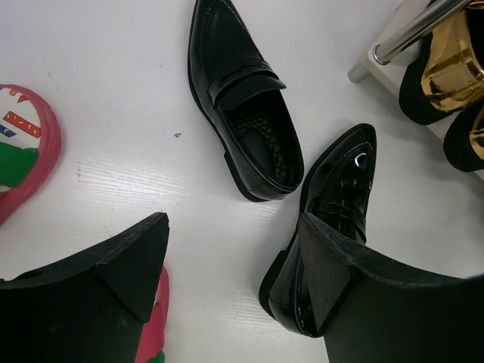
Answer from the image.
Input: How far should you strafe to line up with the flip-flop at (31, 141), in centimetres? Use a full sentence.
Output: The off-center distance of the flip-flop at (31, 141) from the gripper centerline is 23.4 centimetres left.
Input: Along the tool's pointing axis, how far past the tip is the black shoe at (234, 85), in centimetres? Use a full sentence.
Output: Along the tool axis, the black shoe at (234, 85) sits beyond the tool tip by 22.6 centimetres.
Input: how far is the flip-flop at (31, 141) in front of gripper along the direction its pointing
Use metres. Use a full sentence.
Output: For the fingertips to be even with the flip-flop at (31, 141), the arm must advance 0.166 metres.
